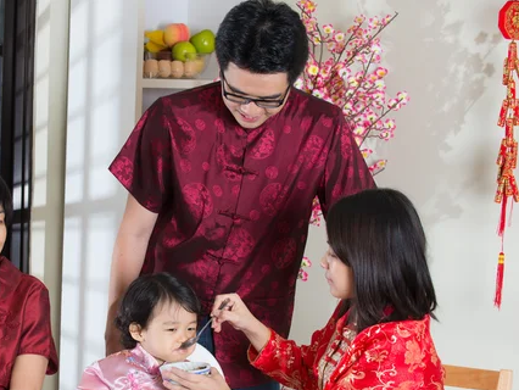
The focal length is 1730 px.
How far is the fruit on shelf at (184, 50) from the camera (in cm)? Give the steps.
Endpoints: (171, 51), (196, 51)
Actual span ≈ 8.0 cm
Span in pixels = 196 - 171 = 25 px
Depth = focal length · actual span / span in pixels = 1730 · 8.0 / 25 = 553.6 cm
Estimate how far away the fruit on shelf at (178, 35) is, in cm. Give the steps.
Endpoints: (163, 35), (190, 35)
Actual span ≈ 8.6 cm
Span in pixels = 190 - 163 = 27 px
Depth = focal length · actual span / span in pixels = 1730 · 8.6 / 27 = 551.0 cm
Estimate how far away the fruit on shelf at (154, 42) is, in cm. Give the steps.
Endpoints: (156, 29), (156, 53)
Actual span ≈ 7.4 cm
Span in pixels = 53 - 29 = 24 px
Depth = focal length · actual span / span in pixels = 1730 · 7.4 / 24 = 533.4 cm
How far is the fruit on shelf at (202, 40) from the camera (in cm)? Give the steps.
Endpoints: (190, 41), (215, 41)
Actual span ≈ 8.0 cm
Span in pixels = 215 - 190 = 25 px
Depth = focal length · actual span / span in pixels = 1730 · 8.0 / 25 = 553.6 cm
